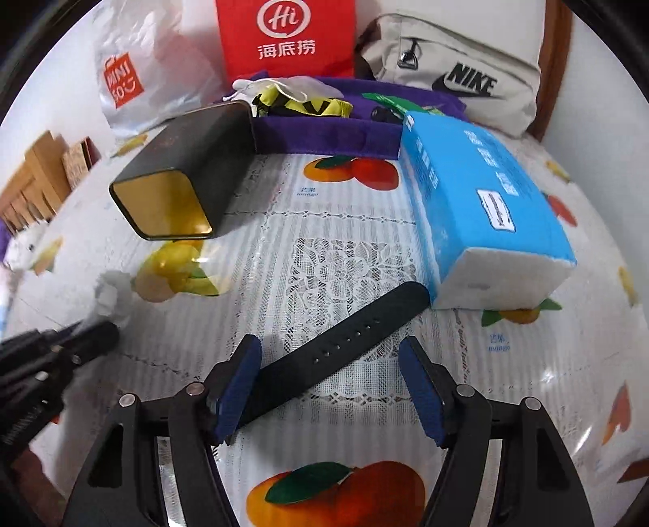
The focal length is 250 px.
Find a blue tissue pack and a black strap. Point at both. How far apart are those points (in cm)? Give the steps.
Blue tissue pack: at (486, 211), depth ≈ 9.8 cm
Black strap: at (336, 353), depth ≈ 11.7 cm
Gap in the image plane ≈ 9.8 cm
Depth gap = 11.7 - 9.8 = 1.9 cm
Distance = √(gap in the image plane² + depth gap²) = √(9.8² + 1.9²) = 10.0 cm
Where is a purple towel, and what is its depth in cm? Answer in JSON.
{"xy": [325, 134], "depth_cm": 20.4}
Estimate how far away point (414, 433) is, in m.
0.097
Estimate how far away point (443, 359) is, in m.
0.116
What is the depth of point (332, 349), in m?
0.118
